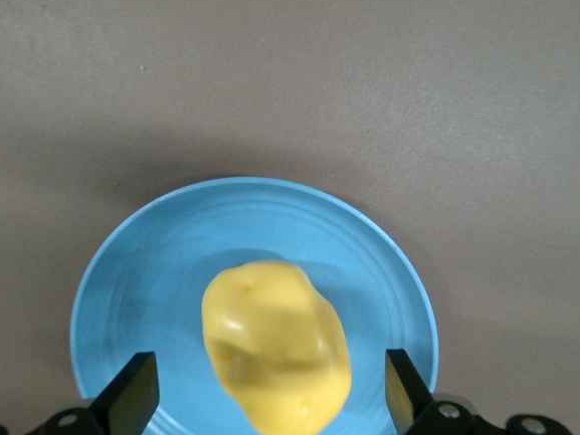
The distance separating the surface at column 80, row 335 and the surface at column 194, row 132 is roughly 13 centimeters.
Looking through the camera, the surface at column 391, row 359 is about 14 centimeters away.
The surface at column 330, row 275 has a depth from the camera of 21 centimeters.
The estimated depth of the surface at column 71, row 89 from the camera is 21 centimeters.
In camera coordinates, the surface at column 194, row 132 has a depth of 21 centimeters.
